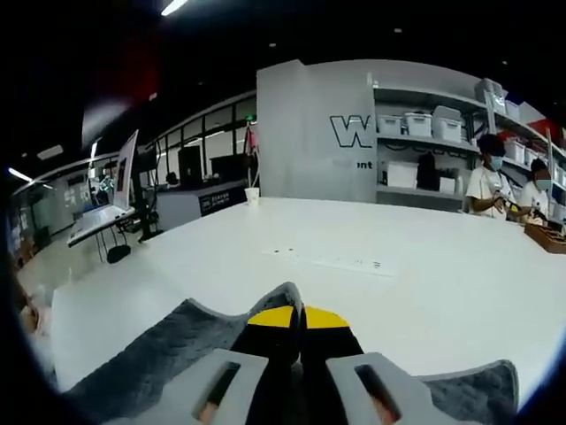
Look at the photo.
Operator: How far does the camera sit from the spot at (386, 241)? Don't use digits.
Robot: forty-five centimetres
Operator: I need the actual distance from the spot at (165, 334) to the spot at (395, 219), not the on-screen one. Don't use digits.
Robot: seventy-three centimetres
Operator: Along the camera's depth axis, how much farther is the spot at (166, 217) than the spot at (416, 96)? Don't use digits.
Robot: ninety-one centimetres
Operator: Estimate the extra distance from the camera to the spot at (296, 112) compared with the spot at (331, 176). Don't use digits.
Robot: one hundred twenty-five centimetres
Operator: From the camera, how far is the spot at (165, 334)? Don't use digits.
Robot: seventeen centimetres
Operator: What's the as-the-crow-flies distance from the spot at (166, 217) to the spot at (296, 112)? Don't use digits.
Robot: two hundred forty centimetres
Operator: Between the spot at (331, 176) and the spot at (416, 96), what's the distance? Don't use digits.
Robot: one hundred sixty-six centimetres
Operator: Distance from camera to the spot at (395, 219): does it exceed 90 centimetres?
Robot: no
